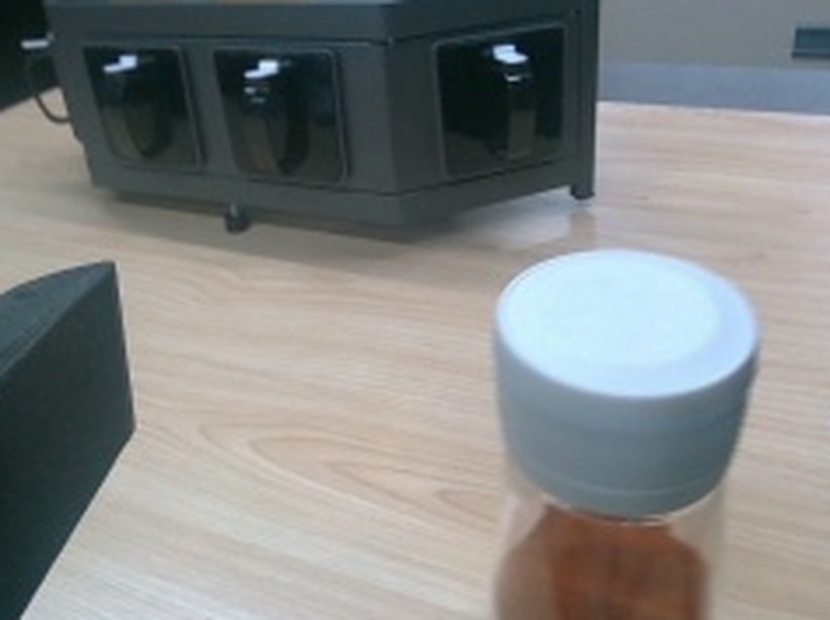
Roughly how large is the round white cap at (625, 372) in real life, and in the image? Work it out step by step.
True size ~ 7.0 cm
Edges: (625, 250), (625, 516)
Apparent size = 516 - 250 = 266 px
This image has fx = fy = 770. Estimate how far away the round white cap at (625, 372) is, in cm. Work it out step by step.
Distance = focal length * true size / apparent size = 770 * 7.0 / 266 = 20.3 cm
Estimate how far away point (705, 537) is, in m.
0.204
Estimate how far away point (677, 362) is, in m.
0.174
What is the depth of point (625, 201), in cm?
58.3
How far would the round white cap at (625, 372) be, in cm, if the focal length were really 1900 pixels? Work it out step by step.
Distance = focal length * true size / apparent size = 1900 * 7.0 / 266 = 50.0 cm
